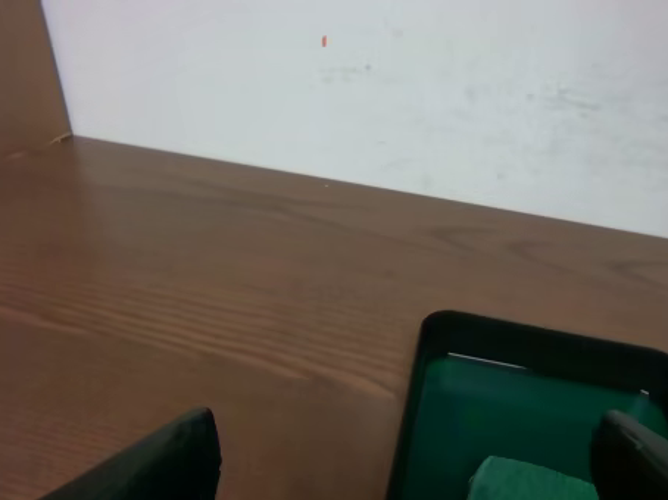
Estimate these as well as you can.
1. Is the green sponge on the left or right of the gripper as seen in the photo?
(A) right
(B) left
(A) right
2. Find the distance between the green sponge and the camera.
(A) 23.3 cm
(B) 50.8 cm
(C) 10.7 cm
(D) 4.9 cm
(A) 23.3 cm
